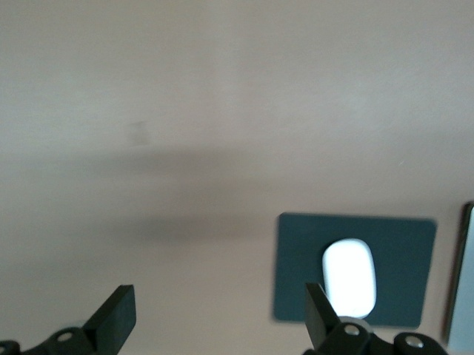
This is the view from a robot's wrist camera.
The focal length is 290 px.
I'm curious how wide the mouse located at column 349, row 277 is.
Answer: I'd estimate 6.4 cm.
